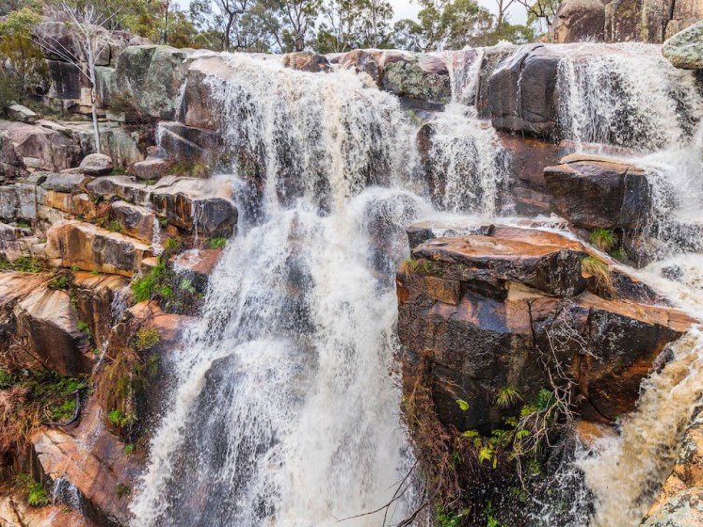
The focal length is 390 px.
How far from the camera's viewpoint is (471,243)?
6.14 metres

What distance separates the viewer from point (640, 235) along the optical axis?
712 cm

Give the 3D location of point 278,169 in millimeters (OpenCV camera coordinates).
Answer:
(-2033, -2609, 10867)

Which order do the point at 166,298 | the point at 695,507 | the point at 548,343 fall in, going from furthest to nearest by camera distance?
1. the point at 166,298
2. the point at 548,343
3. the point at 695,507

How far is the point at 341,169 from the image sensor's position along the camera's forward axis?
10741mm

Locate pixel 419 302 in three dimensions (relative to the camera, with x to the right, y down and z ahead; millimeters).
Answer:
(1062, 610, 6005)

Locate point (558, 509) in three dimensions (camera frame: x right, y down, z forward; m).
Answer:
(2.67, 3.17, 4.90)

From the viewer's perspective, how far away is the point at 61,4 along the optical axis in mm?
15858

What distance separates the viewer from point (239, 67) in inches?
458

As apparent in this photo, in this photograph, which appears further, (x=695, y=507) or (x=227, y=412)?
(x=227, y=412)

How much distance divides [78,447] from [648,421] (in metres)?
9.92

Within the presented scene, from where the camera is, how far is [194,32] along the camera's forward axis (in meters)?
28.1

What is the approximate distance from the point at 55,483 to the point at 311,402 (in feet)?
17.0

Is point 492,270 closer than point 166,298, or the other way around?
point 492,270

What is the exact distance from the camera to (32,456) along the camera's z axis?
8.07m

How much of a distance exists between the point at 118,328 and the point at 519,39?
3081cm

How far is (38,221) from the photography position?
13025 mm

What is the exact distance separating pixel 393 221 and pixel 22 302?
952cm

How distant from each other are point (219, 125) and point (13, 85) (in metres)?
11.2

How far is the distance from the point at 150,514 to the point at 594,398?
7445 mm

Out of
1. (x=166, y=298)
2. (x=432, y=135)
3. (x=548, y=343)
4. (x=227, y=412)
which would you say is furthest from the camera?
(x=432, y=135)

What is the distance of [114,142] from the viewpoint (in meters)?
14.6

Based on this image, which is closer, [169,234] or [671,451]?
[671,451]
